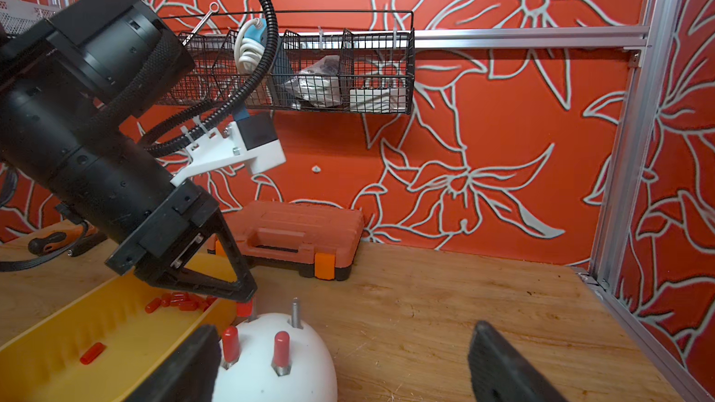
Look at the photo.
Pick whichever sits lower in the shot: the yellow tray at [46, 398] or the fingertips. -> the yellow tray at [46, 398]
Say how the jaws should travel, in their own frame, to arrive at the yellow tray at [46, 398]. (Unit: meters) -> 0.311 meters to the left; 0.260 meters down; 0.120 meters forward
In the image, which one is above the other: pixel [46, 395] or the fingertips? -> the fingertips
